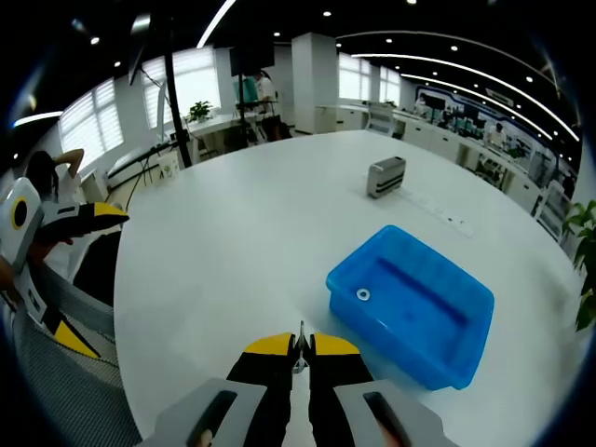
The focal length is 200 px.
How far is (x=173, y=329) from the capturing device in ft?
0.57

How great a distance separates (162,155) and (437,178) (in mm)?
833

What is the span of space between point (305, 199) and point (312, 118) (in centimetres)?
400.8

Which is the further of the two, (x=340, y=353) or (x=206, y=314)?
(x=206, y=314)

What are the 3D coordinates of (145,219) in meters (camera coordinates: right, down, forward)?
(-0.348, -0.042, 0.342)

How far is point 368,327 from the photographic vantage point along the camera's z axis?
15.1 centimetres

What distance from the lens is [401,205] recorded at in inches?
13.73

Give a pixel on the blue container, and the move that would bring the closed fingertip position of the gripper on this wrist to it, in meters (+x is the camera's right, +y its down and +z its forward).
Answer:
(410, 302), offset (0.123, 0.012, 0.069)

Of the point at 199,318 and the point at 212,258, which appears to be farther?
the point at 212,258

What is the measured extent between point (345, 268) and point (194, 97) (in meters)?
4.42

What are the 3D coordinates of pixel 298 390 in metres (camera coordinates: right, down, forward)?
(-0.002, 0.134, 0.135)

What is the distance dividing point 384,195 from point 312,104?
393.8 centimetres

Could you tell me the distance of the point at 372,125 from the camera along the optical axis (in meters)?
2.38

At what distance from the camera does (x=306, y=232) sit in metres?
0.29

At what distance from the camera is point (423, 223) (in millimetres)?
306

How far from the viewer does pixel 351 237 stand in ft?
0.93

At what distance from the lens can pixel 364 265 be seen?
0.21 metres

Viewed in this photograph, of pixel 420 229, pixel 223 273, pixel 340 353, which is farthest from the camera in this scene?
pixel 420 229
